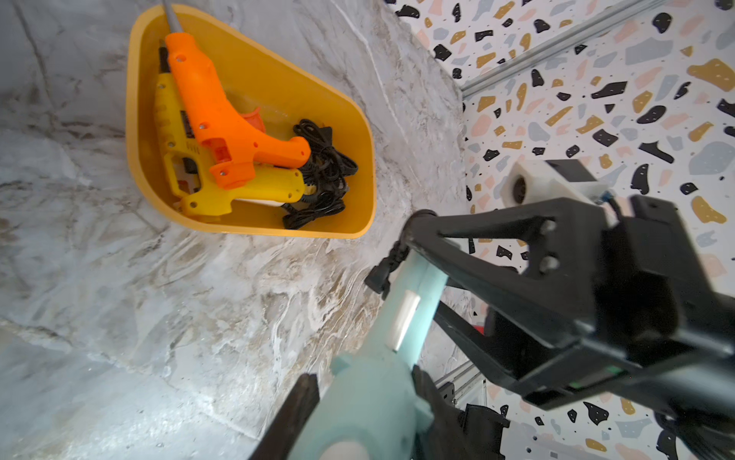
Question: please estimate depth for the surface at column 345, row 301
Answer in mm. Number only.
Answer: 375

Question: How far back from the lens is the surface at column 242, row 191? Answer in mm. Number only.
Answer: 229

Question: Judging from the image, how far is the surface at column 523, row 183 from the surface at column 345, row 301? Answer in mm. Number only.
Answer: 266

